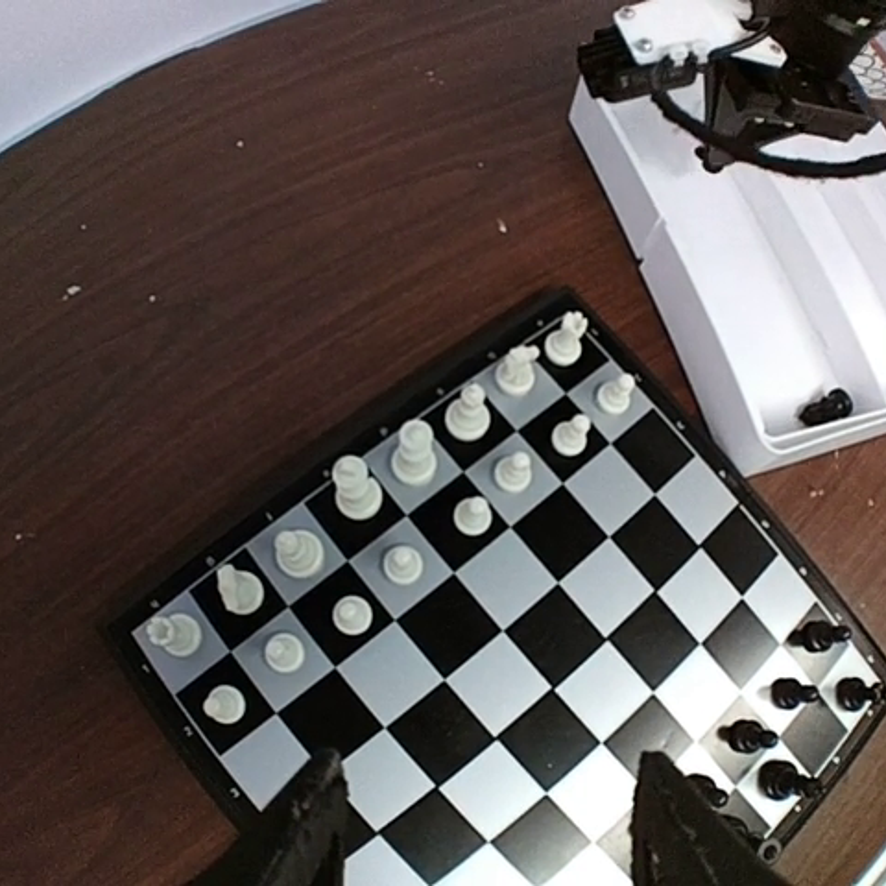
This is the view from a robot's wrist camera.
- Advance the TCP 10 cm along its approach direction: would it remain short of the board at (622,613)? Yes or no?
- yes
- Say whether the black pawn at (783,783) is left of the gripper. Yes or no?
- no
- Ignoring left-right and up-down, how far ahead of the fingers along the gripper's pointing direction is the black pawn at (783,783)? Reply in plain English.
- The approach-axis offset between the TCP and the black pawn at (783,783) is 9.0 cm.
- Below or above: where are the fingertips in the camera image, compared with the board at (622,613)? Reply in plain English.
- The fingertips appear below the board at (622,613) in the camera image.
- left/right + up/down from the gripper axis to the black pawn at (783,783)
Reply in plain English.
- The sideways and vertical offset from the gripper's axis to the black pawn at (783,783) is 13.2 cm to the right and 14.0 cm down.
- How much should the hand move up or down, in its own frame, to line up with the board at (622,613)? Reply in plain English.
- The TCP, moving up or down in the end effector's frame to center on the board at (622,613), needs to go 8.1 cm down.
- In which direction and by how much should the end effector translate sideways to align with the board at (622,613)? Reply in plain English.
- Laterally, the board at (622,613) lies away from the gripper tips by 5.7 cm to the right.
